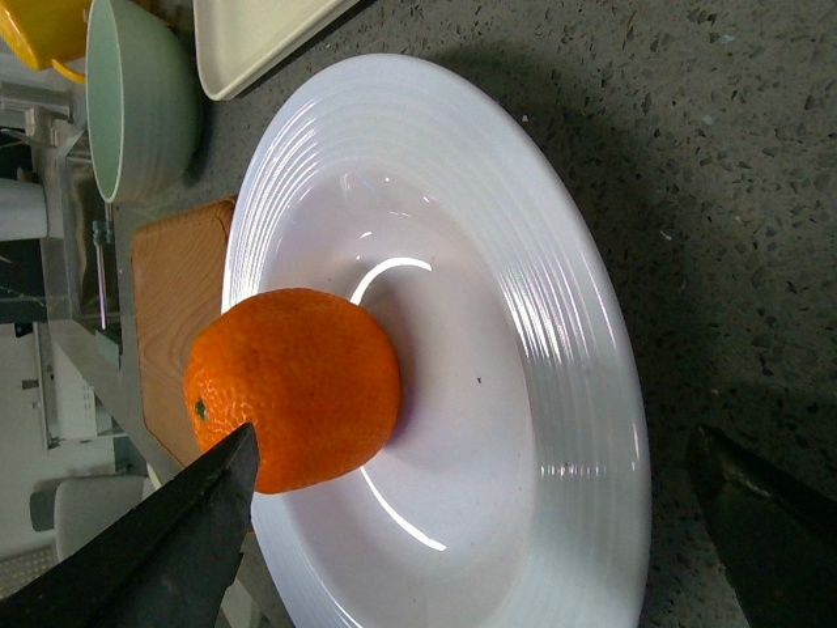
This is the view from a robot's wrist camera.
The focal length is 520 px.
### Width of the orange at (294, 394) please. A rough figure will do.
7 cm.

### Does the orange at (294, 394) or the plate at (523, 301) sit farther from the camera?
The orange.

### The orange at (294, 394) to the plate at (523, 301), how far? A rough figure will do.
8 cm.

